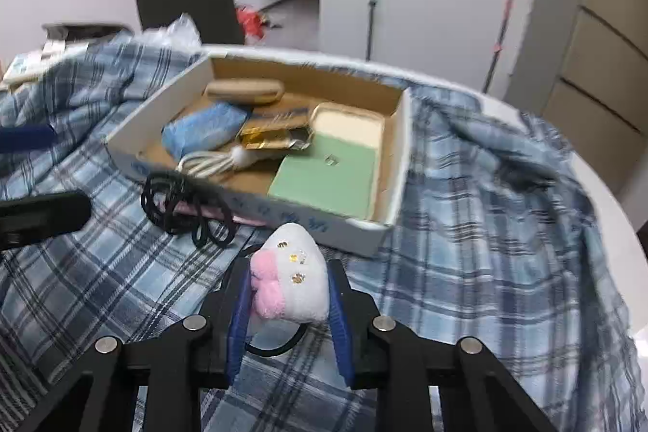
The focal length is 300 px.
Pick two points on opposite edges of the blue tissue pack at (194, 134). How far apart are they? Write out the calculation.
True size ≈ 8.8 cm
Edges: (164, 147), (250, 111)
Apparent size = √((250 − 164)² + (147 − 111)²) = 93 px
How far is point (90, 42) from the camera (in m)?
0.435
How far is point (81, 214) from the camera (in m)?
0.101
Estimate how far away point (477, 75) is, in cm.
106.0
